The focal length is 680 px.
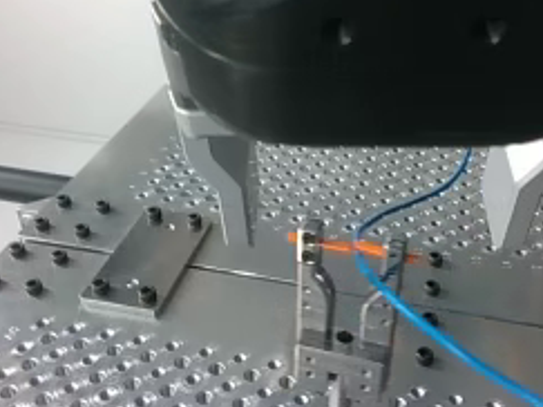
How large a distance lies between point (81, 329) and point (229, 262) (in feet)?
0.332

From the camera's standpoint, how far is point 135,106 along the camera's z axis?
186.8 cm

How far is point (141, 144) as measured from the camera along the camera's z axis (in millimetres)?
588

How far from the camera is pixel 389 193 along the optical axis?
20.57 inches

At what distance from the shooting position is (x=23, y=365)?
38.7 centimetres

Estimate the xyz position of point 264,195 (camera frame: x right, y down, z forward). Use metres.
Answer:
(-0.005, -0.006, 0.521)

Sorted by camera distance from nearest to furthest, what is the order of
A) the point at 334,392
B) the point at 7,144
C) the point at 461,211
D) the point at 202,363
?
1. the point at 334,392
2. the point at 202,363
3. the point at 461,211
4. the point at 7,144

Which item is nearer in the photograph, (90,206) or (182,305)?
(182,305)

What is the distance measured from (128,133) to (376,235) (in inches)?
9.89

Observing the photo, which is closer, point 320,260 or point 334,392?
point 320,260

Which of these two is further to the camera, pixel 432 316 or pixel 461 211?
pixel 461 211

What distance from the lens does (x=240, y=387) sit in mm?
368

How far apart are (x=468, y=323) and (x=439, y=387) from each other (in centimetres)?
5.6

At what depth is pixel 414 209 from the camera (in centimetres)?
50.5

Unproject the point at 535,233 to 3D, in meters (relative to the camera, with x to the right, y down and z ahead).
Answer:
(0.190, 0.022, 0.477)

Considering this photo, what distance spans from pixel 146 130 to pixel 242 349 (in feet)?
0.915

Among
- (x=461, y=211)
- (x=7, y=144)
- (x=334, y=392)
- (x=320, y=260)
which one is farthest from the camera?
(x=7, y=144)

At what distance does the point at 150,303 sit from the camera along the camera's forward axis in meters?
0.418

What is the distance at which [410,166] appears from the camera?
0.555m

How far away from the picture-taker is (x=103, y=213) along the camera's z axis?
50.3 cm

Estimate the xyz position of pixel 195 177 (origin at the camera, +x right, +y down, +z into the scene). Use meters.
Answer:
(-0.060, -0.020, 0.545)

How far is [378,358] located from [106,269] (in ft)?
0.870

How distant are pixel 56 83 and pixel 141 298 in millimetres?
1606
